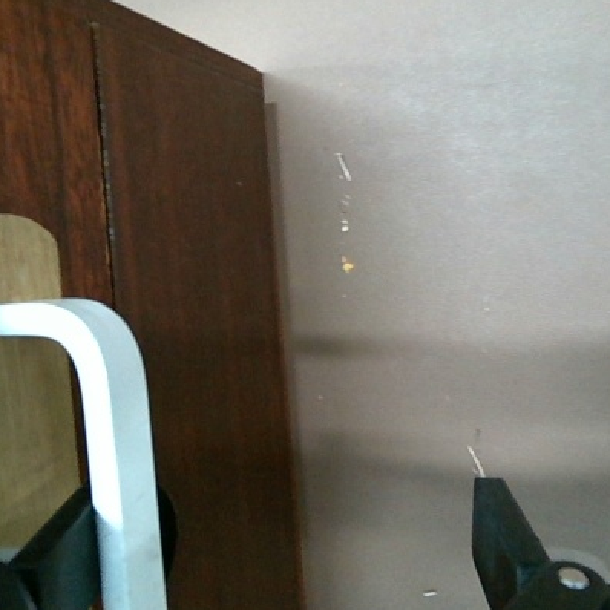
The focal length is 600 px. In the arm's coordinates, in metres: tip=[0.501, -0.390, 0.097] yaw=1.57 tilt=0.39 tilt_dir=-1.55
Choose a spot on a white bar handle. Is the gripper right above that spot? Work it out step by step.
White bar handle: at (92, 333)
Where the gripper would land: (407, 383)
Offset right in the image ≈ -0.027 m
Offset up in the image ≈ 0.051 m
Image right, in the arm's axes = (cos(yaw), sin(yaw)) = (cos(1.57), sin(1.57)) = (0.001, 1.000)
Image up, in the arm's axes = (-sin(yaw), cos(yaw)) = (-1.000, 0.001)
Move = offset right * image right + offset up * image up = -0.027 * (0.001, 1.000) + 0.051 * (-1.000, 0.001) = (-0.051, -0.027) m
Goal = tip + move = (0.501, -0.390) + (-0.051, -0.027) = (0.450, -0.417) m
Length of the move = sqrt((-0.051)^2 + (-0.027)^2) = 0.058 m
Lined up (within 0.02 m)? 0.058 >= 0.02, so no
